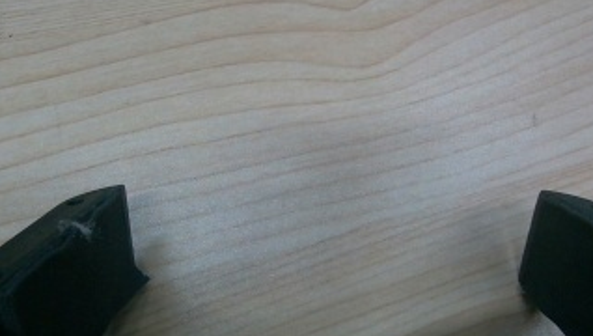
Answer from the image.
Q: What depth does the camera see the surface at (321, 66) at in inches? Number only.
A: 5.0
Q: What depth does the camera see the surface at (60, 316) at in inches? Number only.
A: 2.4
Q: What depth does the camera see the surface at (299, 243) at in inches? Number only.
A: 3.9
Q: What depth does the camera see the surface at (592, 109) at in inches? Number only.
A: 4.8
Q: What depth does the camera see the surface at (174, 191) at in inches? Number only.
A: 4.2
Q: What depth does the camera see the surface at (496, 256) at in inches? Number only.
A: 3.9
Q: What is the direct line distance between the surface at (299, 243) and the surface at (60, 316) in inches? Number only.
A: 2.1
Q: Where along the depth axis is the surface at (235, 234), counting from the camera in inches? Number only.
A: 4.0
